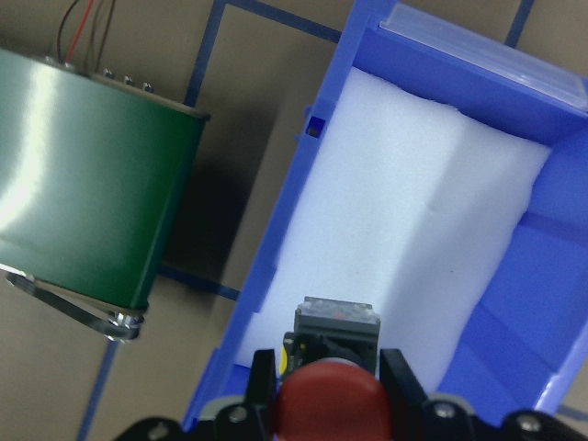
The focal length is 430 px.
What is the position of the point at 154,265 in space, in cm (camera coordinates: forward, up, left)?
(31.5, -3.3, 10.4)

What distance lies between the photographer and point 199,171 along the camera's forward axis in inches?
14.50

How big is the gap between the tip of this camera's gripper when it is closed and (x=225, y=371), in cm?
11.0

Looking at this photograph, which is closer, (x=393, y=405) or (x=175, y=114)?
(x=393, y=405)

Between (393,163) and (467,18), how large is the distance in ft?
0.45

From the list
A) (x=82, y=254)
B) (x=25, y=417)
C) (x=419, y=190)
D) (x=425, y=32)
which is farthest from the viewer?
(x=25, y=417)

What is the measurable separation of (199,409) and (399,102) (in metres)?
0.26

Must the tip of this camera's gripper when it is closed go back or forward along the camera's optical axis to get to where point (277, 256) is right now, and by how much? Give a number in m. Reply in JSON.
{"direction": "forward", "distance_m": 0.081}

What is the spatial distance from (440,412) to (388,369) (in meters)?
0.03

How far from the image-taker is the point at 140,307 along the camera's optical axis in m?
0.32

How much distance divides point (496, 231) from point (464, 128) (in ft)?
0.29

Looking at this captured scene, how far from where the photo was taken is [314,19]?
1.142ft

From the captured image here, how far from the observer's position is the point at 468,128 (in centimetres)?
33.3

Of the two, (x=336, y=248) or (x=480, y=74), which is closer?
(x=480, y=74)

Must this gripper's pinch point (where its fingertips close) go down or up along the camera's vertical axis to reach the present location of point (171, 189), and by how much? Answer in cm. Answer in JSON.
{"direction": "up", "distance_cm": 7.9}

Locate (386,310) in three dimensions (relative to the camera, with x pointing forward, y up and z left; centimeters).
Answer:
(35.7, -7.6, -7.6)

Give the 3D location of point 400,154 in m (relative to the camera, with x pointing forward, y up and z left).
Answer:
(0.336, 0.052, -0.082)

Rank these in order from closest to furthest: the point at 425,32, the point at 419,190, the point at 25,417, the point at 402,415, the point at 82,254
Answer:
the point at 402,415
the point at 425,32
the point at 82,254
the point at 419,190
the point at 25,417

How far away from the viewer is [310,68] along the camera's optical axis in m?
0.35

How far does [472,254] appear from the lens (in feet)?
1.15

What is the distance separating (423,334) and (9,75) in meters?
0.37

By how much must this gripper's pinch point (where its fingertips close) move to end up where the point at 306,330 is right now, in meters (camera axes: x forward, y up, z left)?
(0.022, 0.011, 0.007)

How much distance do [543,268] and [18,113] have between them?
384mm

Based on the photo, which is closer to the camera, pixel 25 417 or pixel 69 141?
pixel 69 141

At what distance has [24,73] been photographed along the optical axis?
0.949 ft

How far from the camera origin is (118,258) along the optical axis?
0.31 m

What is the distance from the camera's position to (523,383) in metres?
0.28
